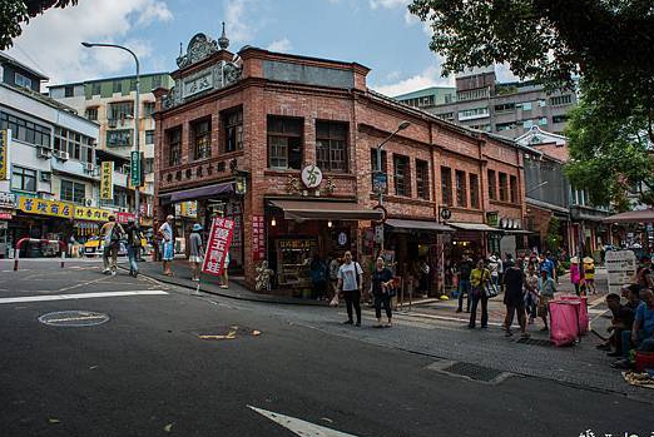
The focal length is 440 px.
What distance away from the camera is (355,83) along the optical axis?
17563mm

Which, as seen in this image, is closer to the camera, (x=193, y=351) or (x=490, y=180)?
(x=193, y=351)

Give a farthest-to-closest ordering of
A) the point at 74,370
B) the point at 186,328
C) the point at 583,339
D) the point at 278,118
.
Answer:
1. the point at 278,118
2. the point at 583,339
3. the point at 186,328
4. the point at 74,370

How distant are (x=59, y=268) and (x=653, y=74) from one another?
19.4m

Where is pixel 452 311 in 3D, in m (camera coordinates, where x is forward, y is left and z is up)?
(15.39, -4.45, -3.27)

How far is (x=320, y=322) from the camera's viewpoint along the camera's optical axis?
36.6 feet

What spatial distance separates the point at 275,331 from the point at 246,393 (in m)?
3.85

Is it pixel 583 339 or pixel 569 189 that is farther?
pixel 569 189

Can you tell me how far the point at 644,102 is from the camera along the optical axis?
10228mm

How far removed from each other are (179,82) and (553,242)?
82.6 feet

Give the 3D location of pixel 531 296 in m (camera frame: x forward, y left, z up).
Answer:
(12.40, -5.85, -2.22)

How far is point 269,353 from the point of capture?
7060mm

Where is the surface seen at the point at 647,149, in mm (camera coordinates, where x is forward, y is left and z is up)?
(22452, -16577, 3567)

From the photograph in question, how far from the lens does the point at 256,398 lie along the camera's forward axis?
16.3ft

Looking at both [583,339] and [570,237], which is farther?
[570,237]

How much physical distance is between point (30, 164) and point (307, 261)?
2801cm

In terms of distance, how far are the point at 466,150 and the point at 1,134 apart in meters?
30.4

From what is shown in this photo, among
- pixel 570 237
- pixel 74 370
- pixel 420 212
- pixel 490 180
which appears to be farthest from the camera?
pixel 570 237

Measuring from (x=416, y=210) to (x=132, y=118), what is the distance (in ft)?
139

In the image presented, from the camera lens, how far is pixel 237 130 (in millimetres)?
16743

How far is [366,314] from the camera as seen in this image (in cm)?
1365

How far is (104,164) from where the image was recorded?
131 feet

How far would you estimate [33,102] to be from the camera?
3395 centimetres
